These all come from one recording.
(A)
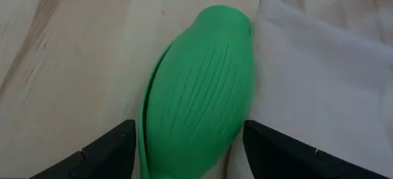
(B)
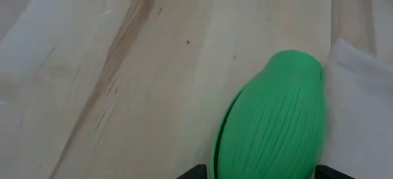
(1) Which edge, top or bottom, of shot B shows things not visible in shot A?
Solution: top
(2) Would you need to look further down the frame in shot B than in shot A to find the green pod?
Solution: yes
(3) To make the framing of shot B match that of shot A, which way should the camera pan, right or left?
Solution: right
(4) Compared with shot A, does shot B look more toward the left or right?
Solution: left
